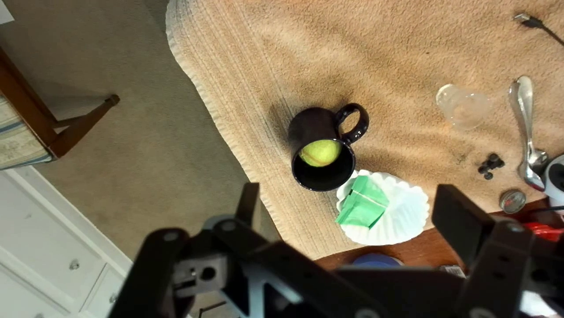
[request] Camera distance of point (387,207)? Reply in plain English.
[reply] The camera is separated from point (387,207) by 549mm.
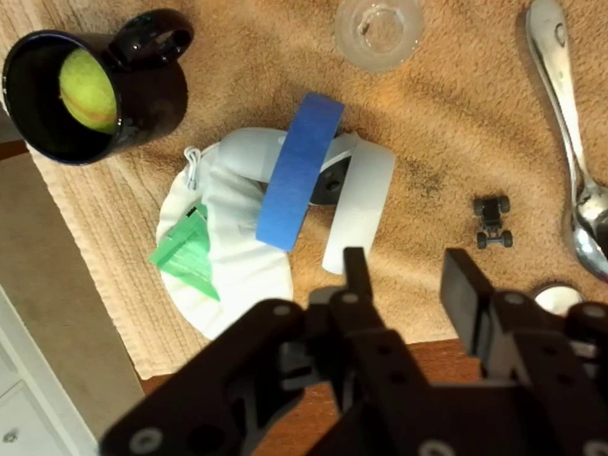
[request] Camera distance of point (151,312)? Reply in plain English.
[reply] The camera is separated from point (151,312) by 457mm.
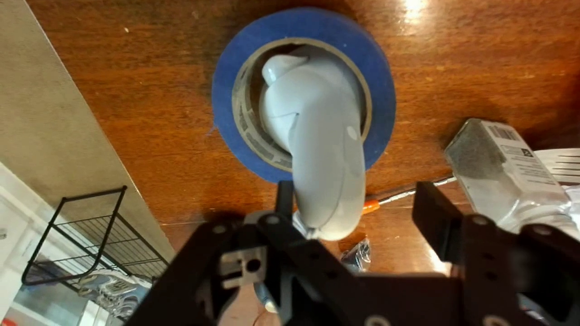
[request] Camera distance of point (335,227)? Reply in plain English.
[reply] The camera is separated from point (335,227) by 155mm.
